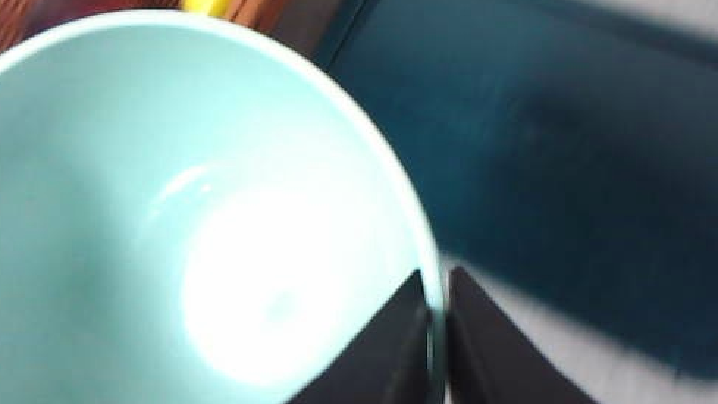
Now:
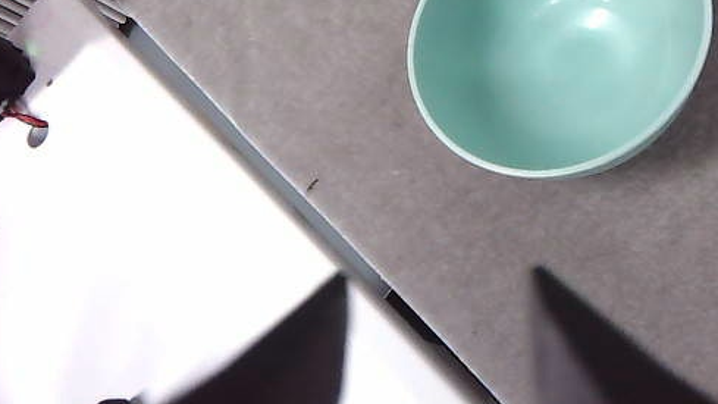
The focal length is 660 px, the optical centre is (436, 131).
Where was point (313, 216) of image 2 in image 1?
out of view
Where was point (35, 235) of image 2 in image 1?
out of view
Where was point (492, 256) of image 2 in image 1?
out of view
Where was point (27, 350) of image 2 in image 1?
out of view
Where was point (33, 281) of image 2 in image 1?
out of view
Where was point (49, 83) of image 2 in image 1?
out of view
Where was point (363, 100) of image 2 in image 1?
out of view
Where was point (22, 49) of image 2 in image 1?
out of view
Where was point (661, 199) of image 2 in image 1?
out of view
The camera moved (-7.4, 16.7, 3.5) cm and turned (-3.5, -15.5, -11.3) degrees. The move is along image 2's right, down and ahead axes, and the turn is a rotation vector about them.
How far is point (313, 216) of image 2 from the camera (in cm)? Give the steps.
In image 1: out of view, so can't triangulate
Depth by eye ~ 34.5 cm
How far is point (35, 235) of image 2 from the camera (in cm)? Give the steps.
In image 1: out of view, so can't triangulate
Depth by eye ~ 42.0 cm
